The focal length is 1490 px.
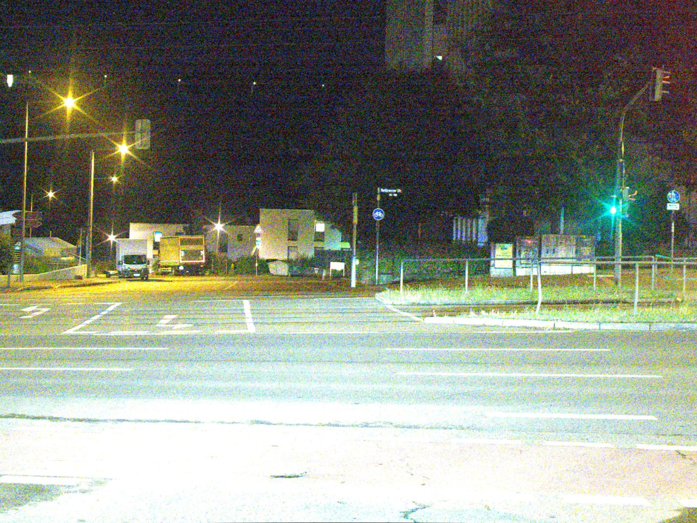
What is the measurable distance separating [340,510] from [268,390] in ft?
22.1

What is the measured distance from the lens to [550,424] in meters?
13.0

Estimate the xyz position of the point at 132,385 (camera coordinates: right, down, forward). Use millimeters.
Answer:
(-2282, 1297, 15725)

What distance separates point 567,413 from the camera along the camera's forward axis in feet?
45.1

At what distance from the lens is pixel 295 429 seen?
12.4 metres

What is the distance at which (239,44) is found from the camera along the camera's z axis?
31184 millimetres

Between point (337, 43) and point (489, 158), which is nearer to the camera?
point (337, 43)

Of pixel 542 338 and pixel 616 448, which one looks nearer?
pixel 616 448

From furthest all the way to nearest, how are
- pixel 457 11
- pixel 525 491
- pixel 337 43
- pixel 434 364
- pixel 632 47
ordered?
pixel 457 11 > pixel 632 47 > pixel 337 43 > pixel 434 364 > pixel 525 491

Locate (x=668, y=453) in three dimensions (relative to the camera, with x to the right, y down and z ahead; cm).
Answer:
(244, 145, 1142)

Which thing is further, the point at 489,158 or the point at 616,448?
the point at 489,158

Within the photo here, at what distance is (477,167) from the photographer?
178ft

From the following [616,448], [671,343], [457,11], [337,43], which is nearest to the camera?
[616,448]

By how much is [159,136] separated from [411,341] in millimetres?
32165

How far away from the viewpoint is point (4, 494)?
29.5ft

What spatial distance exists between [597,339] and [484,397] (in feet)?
24.8

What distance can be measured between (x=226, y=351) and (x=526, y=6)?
35432 millimetres

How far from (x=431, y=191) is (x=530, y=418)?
147 feet

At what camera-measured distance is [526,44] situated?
53.9 metres

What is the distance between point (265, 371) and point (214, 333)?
6373mm

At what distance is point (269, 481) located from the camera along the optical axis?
9674 millimetres

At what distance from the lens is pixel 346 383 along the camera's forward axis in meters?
16.1

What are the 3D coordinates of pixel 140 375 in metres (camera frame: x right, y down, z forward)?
(-2.32, 1.26, 16.56)
